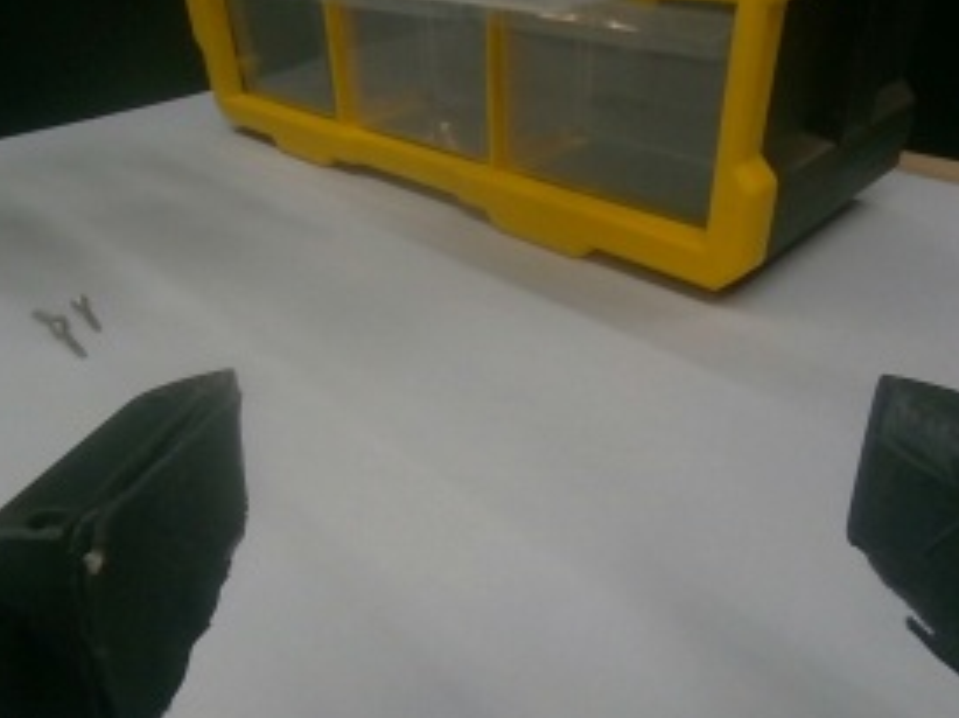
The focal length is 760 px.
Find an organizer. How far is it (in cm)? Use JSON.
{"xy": [666, 117], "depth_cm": 28.8}
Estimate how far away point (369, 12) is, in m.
0.38
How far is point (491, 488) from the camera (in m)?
0.22
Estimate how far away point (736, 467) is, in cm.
22.3
